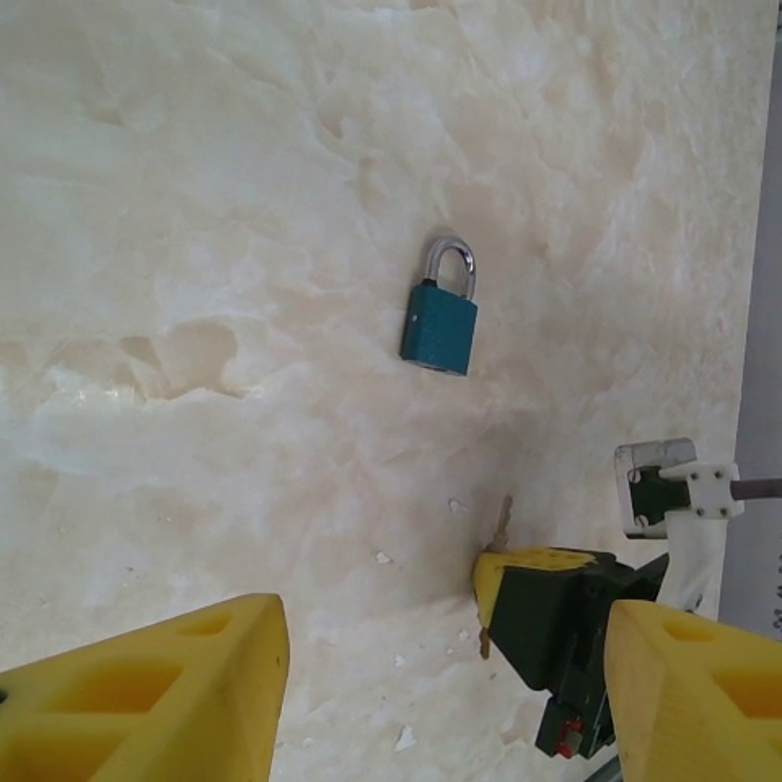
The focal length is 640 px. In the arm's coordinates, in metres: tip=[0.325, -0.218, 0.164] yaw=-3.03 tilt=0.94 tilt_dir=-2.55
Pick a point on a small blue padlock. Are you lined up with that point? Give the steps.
Small blue padlock: at (440, 326)
Spot straight below the gripper: (60, 485)
Error right in the image: about 0.153 m
Error up in the image: about 0.050 m
Image right, in the arm's axes = (cos(yaw), sin(yaw)) = (cos(-3.03), sin(-3.03)) = (-0.994, -0.111)
Image up, in the arm's axes = (-sin(yaw), cos(yaw)) = (0.111, -0.994)
Move = error right * image right + error up * image up = 0.153 * (-0.994, -0.111) + 0.050 * (0.111, -0.994) = (-0.147, -0.067) m
Target = tip + move = (0.325, -0.218) + (-0.147, -0.067) = (0.178, -0.285) m
Distance to move = sqrt((-0.147)^2 + (-0.067)^2) = 0.162 m
Lined up (within 0.02 m)? 0.162 >= 0.02, so no
